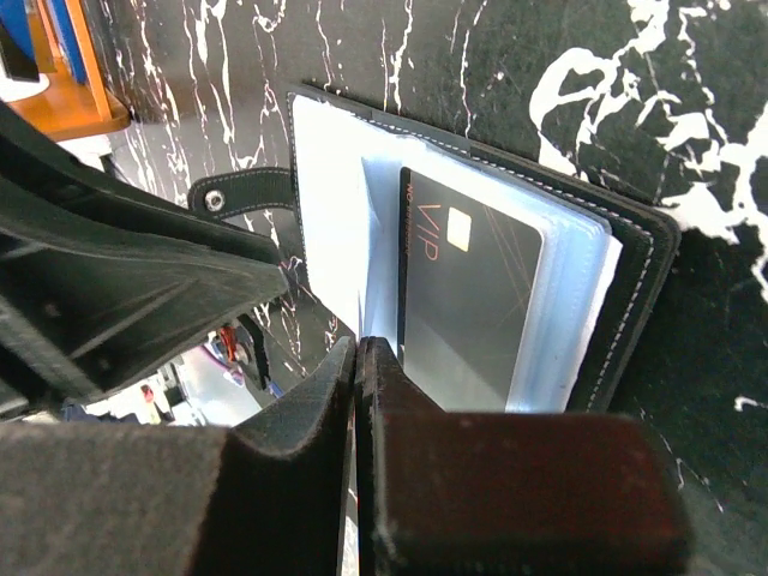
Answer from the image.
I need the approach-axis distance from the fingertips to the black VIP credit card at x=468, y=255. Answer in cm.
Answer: 1.0 centimeters
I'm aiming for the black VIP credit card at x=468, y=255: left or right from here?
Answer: Right
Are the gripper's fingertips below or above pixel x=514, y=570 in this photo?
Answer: Above
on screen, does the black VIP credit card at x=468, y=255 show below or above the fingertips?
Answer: Above
